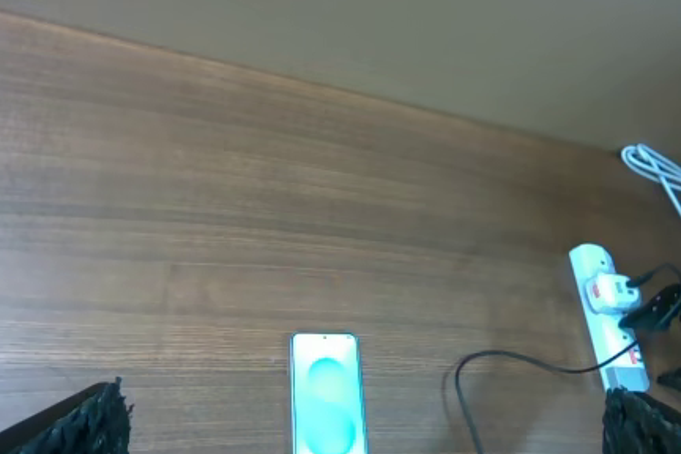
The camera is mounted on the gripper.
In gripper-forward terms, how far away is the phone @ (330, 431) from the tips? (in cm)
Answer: 27.7 centimetres
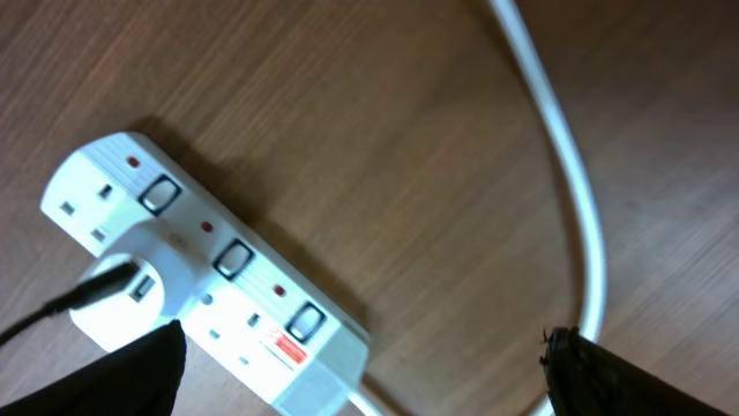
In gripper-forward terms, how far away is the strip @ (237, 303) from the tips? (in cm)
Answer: 9.6 centimetres
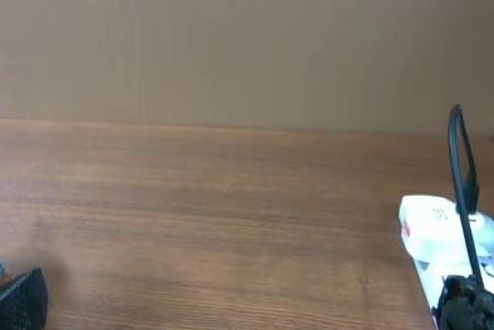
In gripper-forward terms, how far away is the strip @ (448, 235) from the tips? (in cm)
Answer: 19.1 centimetres
